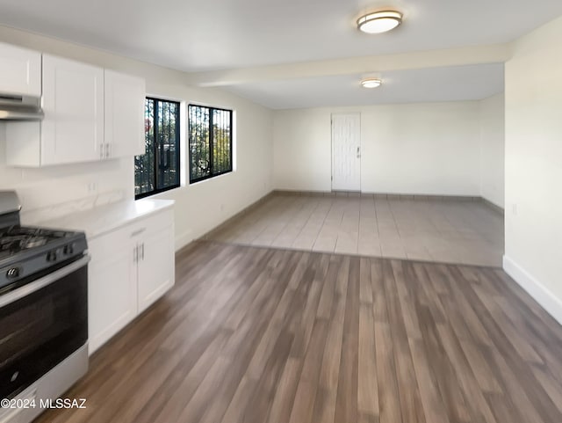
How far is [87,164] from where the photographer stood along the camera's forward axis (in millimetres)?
3113

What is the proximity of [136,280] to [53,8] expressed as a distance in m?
2.07

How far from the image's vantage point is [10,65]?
6.86 ft

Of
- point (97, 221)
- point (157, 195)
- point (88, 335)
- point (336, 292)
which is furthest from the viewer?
point (157, 195)

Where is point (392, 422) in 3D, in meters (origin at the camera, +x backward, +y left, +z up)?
(-1.83, -0.60, -1.13)

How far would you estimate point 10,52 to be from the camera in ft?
6.88

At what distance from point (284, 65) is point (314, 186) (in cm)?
533

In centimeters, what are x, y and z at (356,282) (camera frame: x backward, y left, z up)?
(-369, -83, -77)

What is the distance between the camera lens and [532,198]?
3.34 meters

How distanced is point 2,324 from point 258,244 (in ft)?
11.9

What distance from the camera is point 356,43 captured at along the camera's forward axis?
3438mm

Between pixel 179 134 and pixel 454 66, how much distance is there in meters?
3.57

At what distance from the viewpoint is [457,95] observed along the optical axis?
709 centimetres

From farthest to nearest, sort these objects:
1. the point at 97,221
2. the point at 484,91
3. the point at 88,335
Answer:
the point at 484,91 > the point at 97,221 > the point at 88,335

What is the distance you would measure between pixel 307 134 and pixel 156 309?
7.13m

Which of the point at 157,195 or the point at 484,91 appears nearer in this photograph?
the point at 157,195

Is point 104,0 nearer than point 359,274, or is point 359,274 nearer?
point 104,0

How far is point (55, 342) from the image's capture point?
75.5 inches

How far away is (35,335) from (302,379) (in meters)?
1.54

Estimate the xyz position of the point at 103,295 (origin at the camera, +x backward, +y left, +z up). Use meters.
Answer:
(-2.40, 1.26, -0.60)

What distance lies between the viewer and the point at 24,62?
2.17 metres

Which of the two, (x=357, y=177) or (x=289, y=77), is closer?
(x=289, y=77)

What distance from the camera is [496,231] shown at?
5652 millimetres
